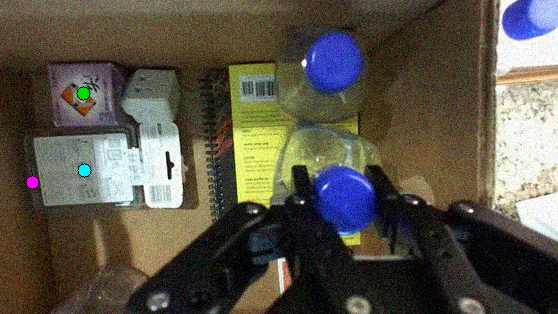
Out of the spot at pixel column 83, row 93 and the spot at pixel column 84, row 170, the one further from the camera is the spot at pixel column 84, row 170.
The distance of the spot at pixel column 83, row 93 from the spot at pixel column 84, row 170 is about 10 cm.
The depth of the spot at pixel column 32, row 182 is 36 cm.
